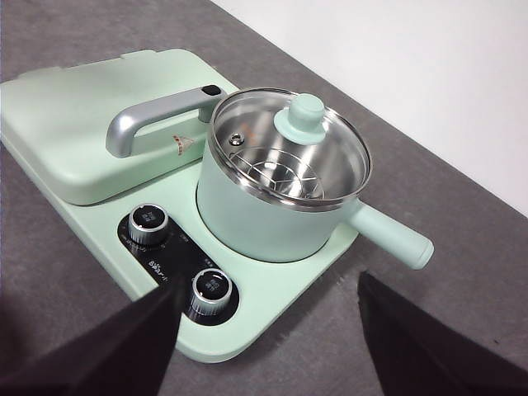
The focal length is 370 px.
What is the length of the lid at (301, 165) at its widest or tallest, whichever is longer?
Roughly 14.9 cm.
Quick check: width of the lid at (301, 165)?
Roughly 10.0 cm.
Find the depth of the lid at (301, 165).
Roughly 38.4 cm.
